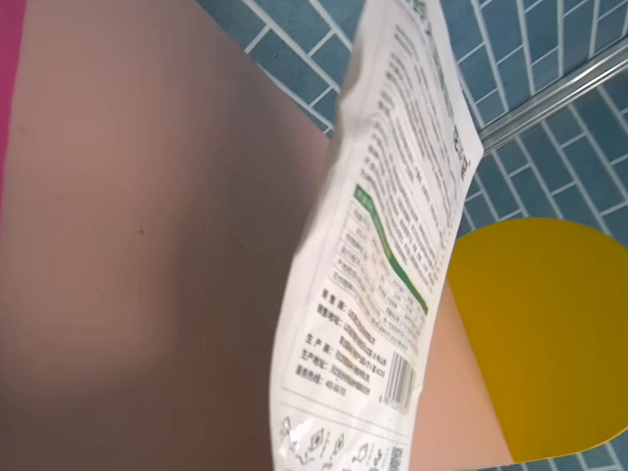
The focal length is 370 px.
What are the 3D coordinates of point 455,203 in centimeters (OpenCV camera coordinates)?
(6.5, -1.3, 18.2)

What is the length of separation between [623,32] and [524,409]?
22.86 inches

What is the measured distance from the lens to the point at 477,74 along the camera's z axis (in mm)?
587

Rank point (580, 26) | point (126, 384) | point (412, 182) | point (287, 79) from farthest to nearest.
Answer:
point (580, 26), point (287, 79), point (412, 182), point (126, 384)

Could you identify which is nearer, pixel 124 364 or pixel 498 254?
pixel 124 364

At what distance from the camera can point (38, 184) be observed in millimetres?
79

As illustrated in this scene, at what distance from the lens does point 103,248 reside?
84 millimetres

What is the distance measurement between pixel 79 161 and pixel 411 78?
0.107 meters

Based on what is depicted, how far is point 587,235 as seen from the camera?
0.341m

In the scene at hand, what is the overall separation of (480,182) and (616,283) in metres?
0.453

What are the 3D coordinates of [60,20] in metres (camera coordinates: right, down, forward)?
(-0.072, -0.056, 0.107)

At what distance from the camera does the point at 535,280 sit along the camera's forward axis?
349mm

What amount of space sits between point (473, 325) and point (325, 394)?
0.308 metres

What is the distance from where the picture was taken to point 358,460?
0.108m

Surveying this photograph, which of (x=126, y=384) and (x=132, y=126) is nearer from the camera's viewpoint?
(x=126, y=384)

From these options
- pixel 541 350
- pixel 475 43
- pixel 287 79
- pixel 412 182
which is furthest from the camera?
pixel 475 43

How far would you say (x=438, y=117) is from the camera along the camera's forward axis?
16.0cm

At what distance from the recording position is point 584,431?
0.290m

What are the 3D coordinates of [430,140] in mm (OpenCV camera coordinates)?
(44, -33, 153)

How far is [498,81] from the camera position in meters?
0.618

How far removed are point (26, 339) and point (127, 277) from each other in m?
0.025

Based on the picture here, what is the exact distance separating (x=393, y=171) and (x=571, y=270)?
0.290 metres

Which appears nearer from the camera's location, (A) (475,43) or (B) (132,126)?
(B) (132,126)
